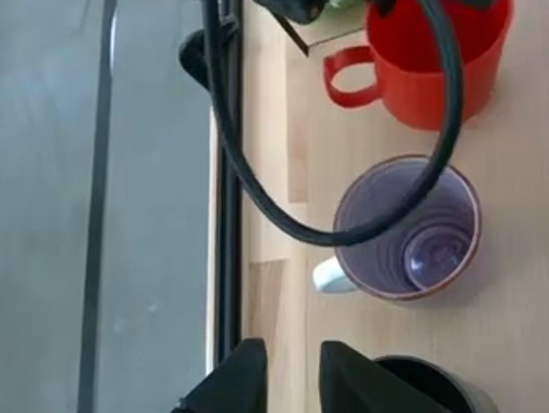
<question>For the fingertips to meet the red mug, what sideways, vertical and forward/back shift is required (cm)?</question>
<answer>9.9 right, then 7.0 up, then 31.3 forward</answer>
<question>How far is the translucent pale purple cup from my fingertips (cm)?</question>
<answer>30.9</answer>
